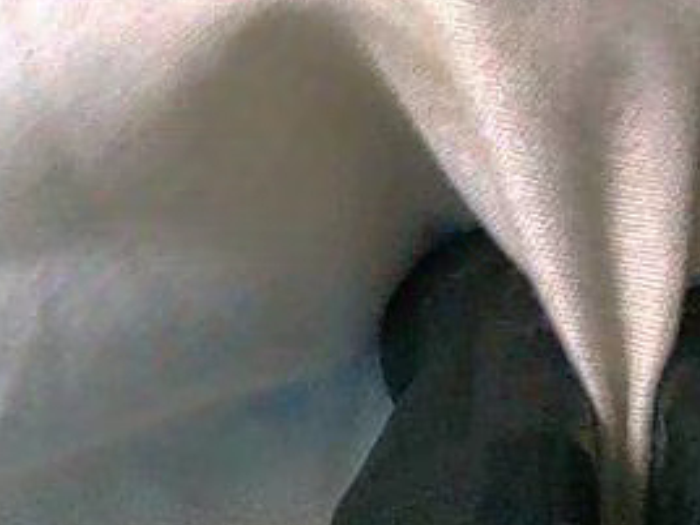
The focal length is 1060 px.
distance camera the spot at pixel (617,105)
About 7.3 cm.
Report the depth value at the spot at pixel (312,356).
About 8.6 cm.
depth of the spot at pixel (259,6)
About 7.5 cm.
